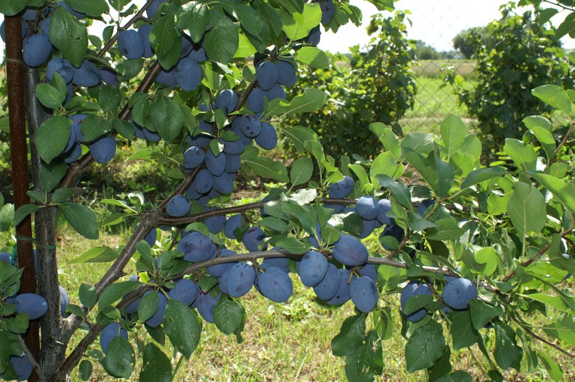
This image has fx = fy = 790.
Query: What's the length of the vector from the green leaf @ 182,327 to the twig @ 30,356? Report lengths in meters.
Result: ~0.266 meters
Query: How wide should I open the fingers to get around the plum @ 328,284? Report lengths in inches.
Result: ~1.7 inches
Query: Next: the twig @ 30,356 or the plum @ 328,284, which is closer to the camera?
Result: The plum
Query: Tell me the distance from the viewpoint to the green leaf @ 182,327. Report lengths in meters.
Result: ~0.912 meters
